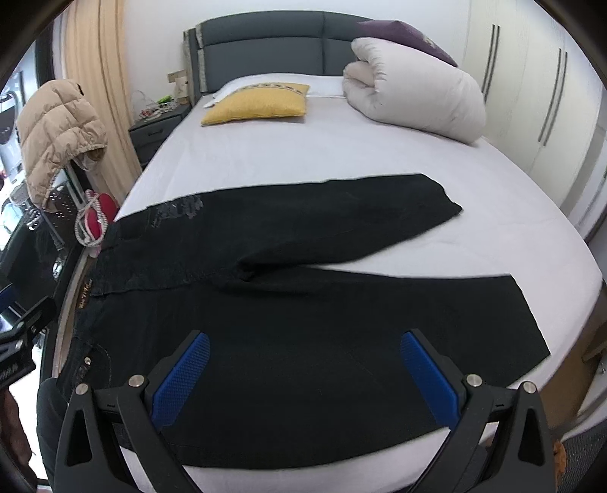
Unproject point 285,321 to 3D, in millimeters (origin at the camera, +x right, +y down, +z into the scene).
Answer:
(-26, 80, 313)

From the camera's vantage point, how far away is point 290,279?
0.357m

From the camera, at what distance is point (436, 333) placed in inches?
11.75

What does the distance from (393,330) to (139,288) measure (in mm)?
417

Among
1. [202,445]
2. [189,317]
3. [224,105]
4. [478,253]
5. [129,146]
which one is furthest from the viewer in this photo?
[129,146]

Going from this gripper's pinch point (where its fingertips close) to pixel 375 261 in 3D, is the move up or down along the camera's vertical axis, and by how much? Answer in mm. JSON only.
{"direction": "up", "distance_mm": 41}

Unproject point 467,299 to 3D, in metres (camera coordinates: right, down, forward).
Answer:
(0.285, 0.062, 0.332)

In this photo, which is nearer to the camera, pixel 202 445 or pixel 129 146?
pixel 202 445

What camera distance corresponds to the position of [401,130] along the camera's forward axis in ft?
2.714

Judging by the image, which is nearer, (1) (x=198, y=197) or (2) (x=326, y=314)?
(2) (x=326, y=314)

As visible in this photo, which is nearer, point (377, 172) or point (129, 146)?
point (377, 172)

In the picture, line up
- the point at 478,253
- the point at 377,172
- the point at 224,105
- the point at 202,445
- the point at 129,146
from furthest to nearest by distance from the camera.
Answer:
the point at 129,146
the point at 224,105
the point at 377,172
the point at 478,253
the point at 202,445

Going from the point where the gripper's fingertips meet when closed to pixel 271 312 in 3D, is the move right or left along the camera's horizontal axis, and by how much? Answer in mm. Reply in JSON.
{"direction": "left", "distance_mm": 48}

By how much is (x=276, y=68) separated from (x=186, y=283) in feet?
6.082

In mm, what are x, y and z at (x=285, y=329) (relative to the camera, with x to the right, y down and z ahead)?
(-25, 89, 305)

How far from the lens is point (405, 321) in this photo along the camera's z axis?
312 mm

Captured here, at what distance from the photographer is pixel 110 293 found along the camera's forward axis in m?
0.315

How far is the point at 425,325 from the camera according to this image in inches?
12.06

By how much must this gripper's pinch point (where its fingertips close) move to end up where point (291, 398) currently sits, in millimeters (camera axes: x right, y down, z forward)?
(-17, 124, 114)

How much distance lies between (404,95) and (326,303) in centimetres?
93.9

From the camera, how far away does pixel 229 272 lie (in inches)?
14.18

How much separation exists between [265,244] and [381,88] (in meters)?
0.842

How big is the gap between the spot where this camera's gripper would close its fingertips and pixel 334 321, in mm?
193

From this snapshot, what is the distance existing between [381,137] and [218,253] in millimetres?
717

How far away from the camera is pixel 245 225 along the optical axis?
40.8 centimetres

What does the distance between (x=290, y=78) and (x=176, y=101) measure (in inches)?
39.75

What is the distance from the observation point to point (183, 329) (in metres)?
0.295
